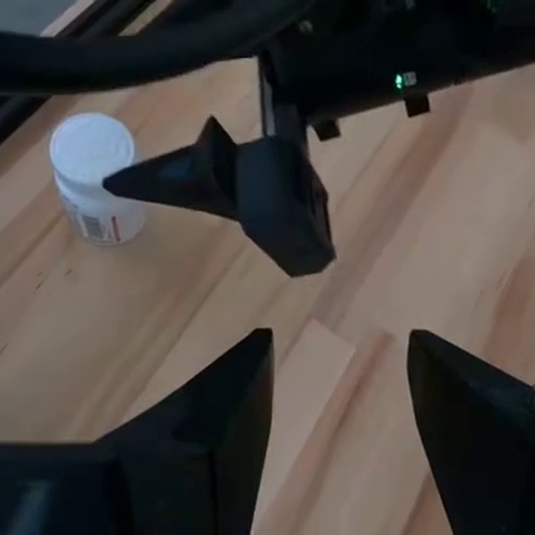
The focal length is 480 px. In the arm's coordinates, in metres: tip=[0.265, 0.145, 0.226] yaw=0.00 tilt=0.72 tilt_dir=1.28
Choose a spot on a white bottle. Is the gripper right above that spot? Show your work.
White bottle: at (91, 140)
Where the gripper would land: (237, 413)
Offset right in the image ~ -0.098 m
Offset up in the image ~ 0.139 m
Image right, in the arm's axes = (cos(yaw), sin(yaw)) = (cos(0.00), sin(0.00)) = (1.000, 0.000)
Image up, in the arm's axes = (-sin(yaw), cos(yaw)) = (0.000, 1.000)
Move = offset right * image right + offset up * image up = -0.098 * (1.000, 0.000) + 0.139 * (0.000, 1.000) = (-0.098, 0.139) m
New position = tip + move = (0.265, 0.145) + (-0.098, 0.139) = (0.167, 0.284) m
Distance to move = sqrt((-0.098)**2 + 0.139**2) = 0.170 m
Lined up (within 0.02 m)? 0.170 >= 0.02, so no
